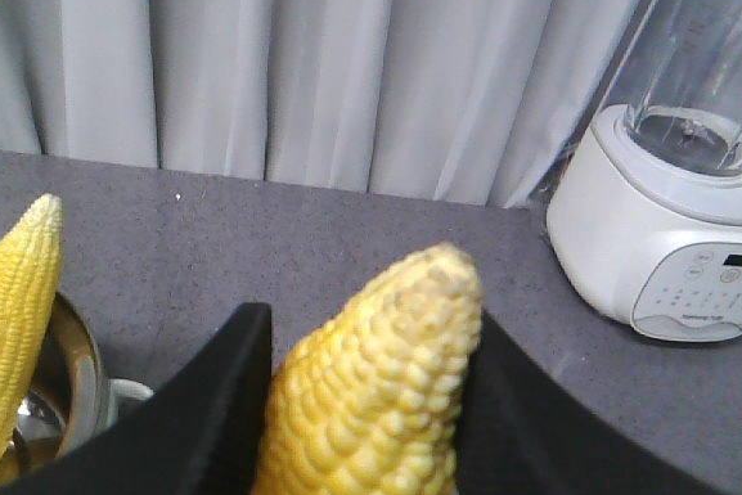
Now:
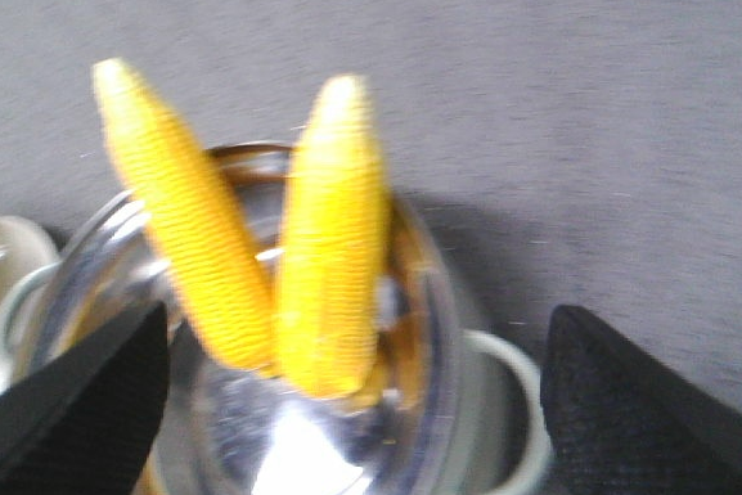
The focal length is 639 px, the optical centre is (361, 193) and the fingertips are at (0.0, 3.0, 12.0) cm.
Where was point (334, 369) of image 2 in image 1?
out of view
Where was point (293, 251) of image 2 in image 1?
out of view
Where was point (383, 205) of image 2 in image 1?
[52, 294]
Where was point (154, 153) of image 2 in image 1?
out of view
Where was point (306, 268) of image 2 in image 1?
out of view
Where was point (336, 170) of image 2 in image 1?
[23, 258]
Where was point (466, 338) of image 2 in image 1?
[111, 380]
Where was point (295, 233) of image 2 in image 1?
out of view
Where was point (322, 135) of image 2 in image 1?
[19, 233]
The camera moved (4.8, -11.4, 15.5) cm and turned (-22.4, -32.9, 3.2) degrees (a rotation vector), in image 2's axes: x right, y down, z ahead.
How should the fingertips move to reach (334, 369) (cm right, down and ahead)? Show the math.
In image 1: out of view, so can't triangulate
Depth ≈ 33.0 cm
Right of the camera = (x - centre x) · depth / focal length = (334 - 361) · 33.0 / 639 = -1.4 cm
Down from the camera = (y - centre y) · depth / focal length = (369 - 193) · 33.0 / 639 = 9.1 cm
Offset = (right, down, depth) - fingertips = (-1.4, 9.1, 33.0) - (0.0, 3.0, 12.0) = (-1.4, 6.1, 21.0) cm
If I closed now, would that point be between the fingertips? no
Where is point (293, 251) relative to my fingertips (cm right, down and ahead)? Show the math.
In image 1: out of view, so can't triangulate
Depth ≈ 29.3 cm
Right of the camera = (x - centre x) · depth / focal length = (293 - 361) · 29.3 / 639 = -3.1 cm
Down from the camera = (y - centre y) · depth / focal length = (251 - 193) · 29.3 / 639 = 2.7 cm
Offset = (right, down, depth) - fingertips = (-3.1, 2.7, 29.3) - (0.0, 3.0, 12.0) = (-3.1, -0.3, 17.3) cm
If I closed now, would that point be between the fingertips? no
